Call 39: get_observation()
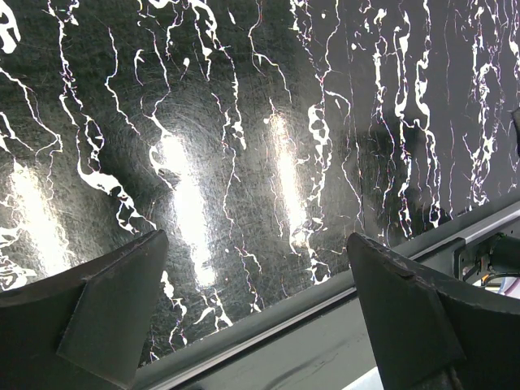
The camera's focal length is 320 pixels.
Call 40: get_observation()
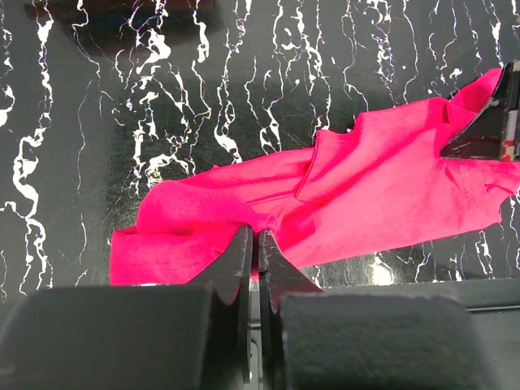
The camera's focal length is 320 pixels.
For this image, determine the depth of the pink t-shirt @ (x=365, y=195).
365 mm

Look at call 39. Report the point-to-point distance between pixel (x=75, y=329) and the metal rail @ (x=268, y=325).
302 mm

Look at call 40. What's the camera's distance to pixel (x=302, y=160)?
367 mm

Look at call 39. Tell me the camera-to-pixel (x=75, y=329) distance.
77 mm

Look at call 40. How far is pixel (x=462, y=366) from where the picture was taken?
30 mm

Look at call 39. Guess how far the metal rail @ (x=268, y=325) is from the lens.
353 mm

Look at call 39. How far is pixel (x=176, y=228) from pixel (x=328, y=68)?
227 mm

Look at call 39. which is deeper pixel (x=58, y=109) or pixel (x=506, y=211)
Pixel (x=506, y=211)

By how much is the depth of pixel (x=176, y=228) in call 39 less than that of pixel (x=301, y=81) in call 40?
116 mm

